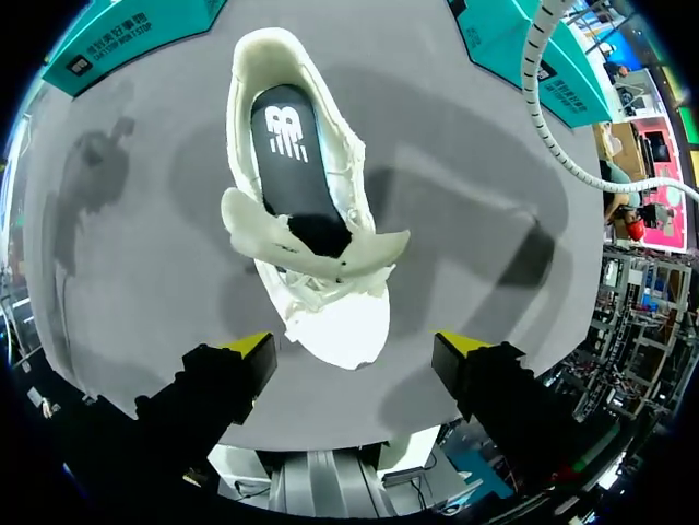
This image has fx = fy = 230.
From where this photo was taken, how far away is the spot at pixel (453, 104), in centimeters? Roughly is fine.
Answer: 24 cm
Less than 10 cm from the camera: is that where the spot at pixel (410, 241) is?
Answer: no
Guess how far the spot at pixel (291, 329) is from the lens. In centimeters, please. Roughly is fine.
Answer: 18 cm
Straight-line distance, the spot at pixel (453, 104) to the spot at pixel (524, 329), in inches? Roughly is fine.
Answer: 15 in
